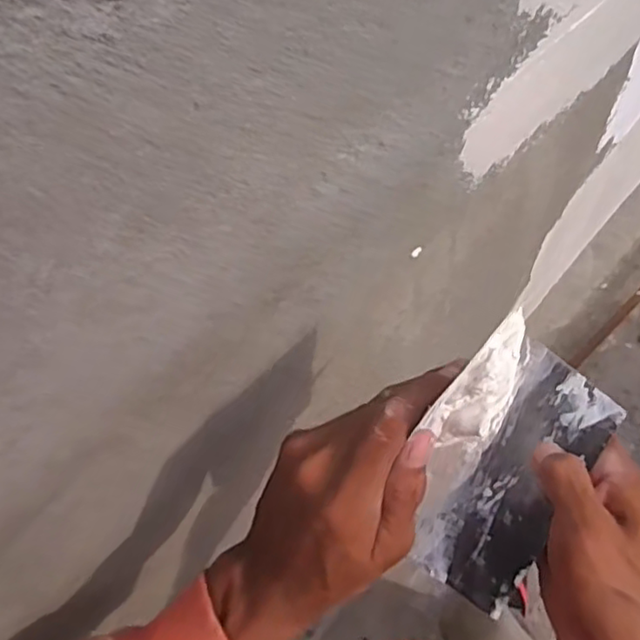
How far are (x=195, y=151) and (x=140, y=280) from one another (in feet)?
0.190

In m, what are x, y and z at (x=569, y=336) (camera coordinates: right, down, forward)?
(0.594, 0.039, 1.434)

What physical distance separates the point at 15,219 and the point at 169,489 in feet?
0.916

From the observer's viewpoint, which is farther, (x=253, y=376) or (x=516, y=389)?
(x=253, y=376)

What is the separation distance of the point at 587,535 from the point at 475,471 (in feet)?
0.276

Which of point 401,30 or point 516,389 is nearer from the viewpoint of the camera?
point 401,30

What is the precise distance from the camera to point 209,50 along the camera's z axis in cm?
19.8

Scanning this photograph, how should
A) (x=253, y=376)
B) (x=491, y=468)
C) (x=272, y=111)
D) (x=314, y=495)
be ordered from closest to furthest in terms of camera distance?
(x=272, y=111) → (x=314, y=495) → (x=491, y=468) → (x=253, y=376)

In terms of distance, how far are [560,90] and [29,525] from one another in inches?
18.46

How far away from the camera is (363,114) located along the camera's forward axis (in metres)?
0.292

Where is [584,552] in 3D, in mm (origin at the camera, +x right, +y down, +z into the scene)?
(117, 101, 274)

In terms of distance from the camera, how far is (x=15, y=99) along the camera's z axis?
0.551ft

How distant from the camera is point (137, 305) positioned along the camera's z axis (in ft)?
0.888

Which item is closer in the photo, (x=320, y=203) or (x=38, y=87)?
(x=38, y=87)

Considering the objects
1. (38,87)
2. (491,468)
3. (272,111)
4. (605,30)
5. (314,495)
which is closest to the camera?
(38,87)

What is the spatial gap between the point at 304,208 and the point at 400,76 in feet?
0.261

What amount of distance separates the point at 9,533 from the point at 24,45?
0.778ft

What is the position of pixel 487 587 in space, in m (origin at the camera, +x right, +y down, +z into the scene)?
(0.086, 0.132, 0.325)

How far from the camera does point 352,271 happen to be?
42.1 cm

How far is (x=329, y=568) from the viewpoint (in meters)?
0.308

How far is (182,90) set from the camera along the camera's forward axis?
202mm

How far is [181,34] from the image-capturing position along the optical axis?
18.6 centimetres

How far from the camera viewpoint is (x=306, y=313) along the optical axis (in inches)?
16.19
